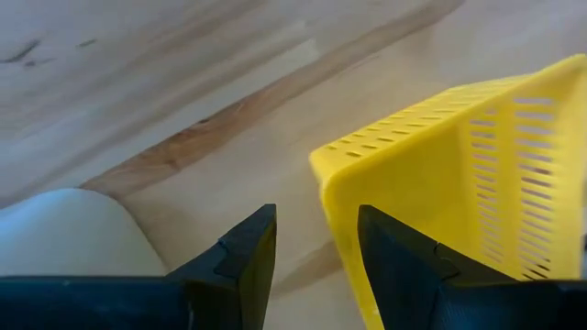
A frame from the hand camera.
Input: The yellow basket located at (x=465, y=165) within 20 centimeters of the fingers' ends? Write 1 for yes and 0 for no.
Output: 1
